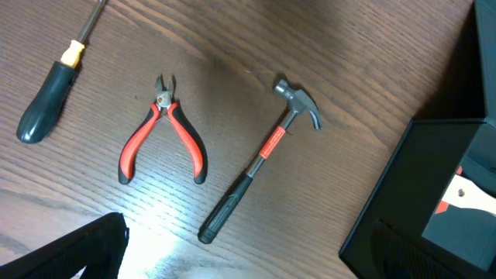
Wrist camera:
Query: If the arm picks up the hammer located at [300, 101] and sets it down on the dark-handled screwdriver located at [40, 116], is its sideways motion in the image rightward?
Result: No.
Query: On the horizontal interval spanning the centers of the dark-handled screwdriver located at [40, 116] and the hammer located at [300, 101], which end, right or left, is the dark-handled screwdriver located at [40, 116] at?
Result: Left.
